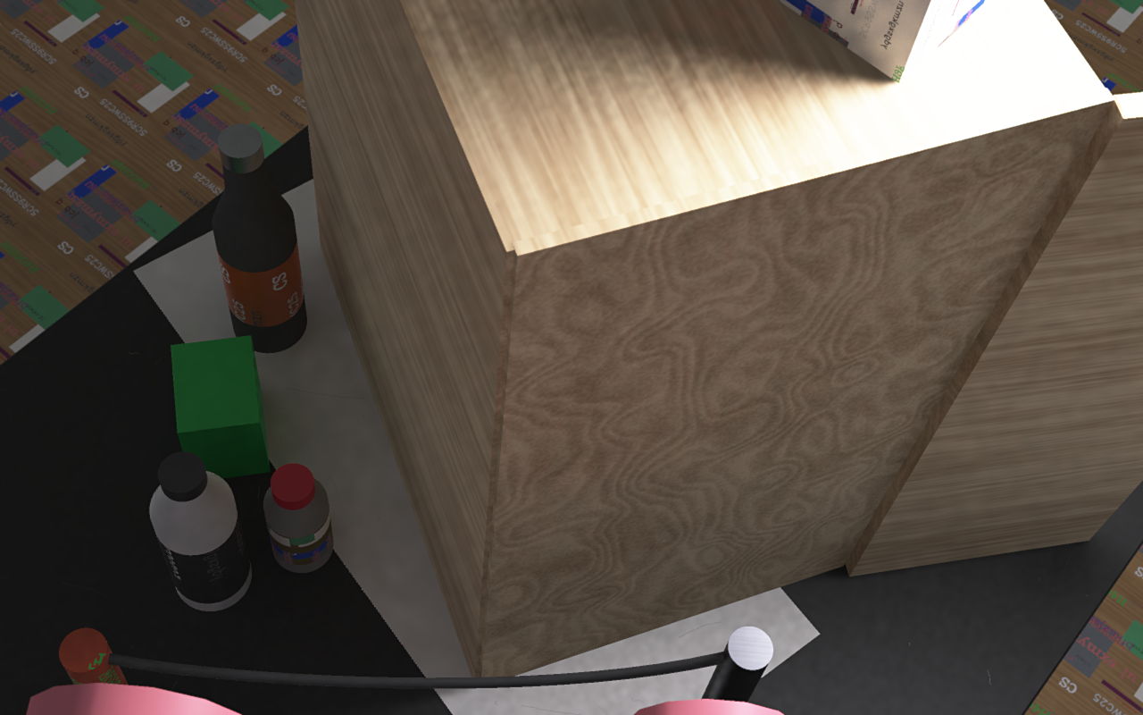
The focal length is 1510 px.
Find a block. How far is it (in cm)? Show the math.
Position in the image: (221, 406)
Endpoints: (176, 413), (262, 404)
Apparent size = sqrt((262 - 176)^2 + (413 - 404)^2) = 86 px
Physical size ≈ 6.2 cm
Depth = focal length * physical size / apparent size = 1510 * 6.2 / 86 = 108.9 cm
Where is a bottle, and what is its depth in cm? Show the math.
Position in the image: (257, 247)
Endpoints: (216, 246), (295, 230)
Apparent size = sqrt((295 - 216)^2 + (246 - 230)^2) = 81 px
Physical size ≈ 5.8 cm
Depth = focal length * physical size / apparent size = 1510 * 5.8 / 81 = 108.1 cm
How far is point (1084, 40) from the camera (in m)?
2.77
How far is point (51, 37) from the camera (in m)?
2.58
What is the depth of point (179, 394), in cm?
110.2
